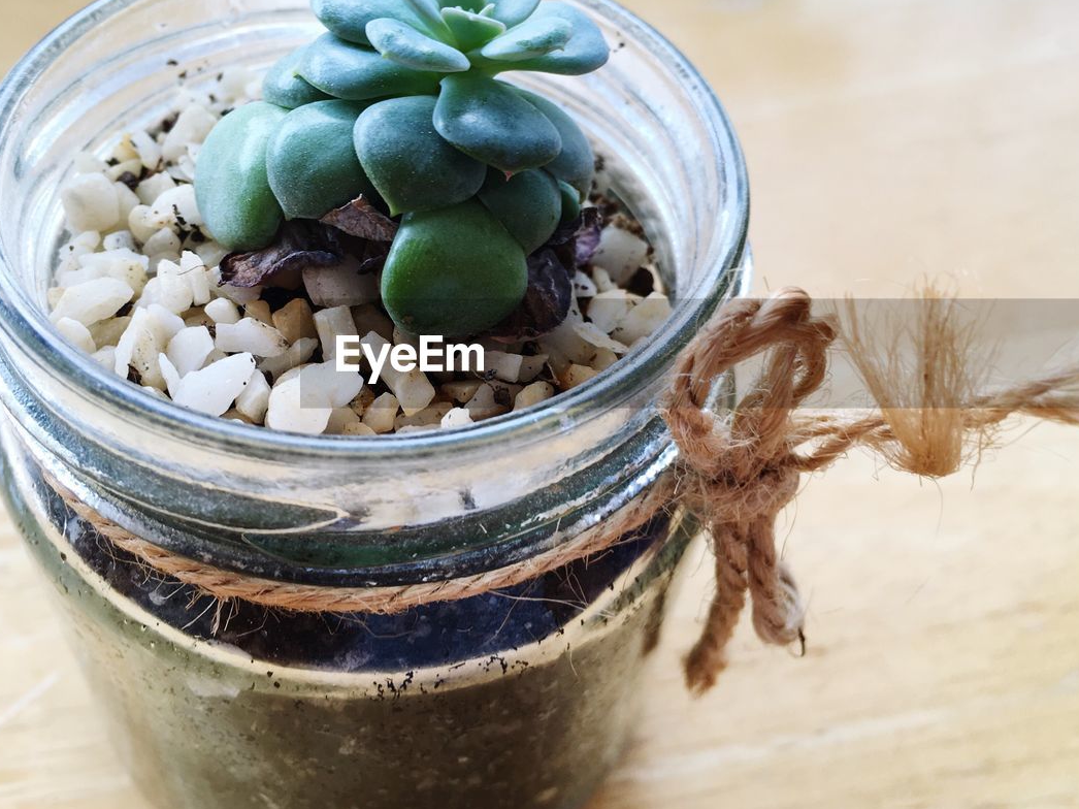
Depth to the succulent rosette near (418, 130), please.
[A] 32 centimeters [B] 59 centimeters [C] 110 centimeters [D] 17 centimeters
[D]
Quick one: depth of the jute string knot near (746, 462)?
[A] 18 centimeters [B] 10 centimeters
[A]
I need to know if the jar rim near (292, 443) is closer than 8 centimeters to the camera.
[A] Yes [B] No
[B]
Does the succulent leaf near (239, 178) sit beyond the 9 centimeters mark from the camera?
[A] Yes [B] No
[A]
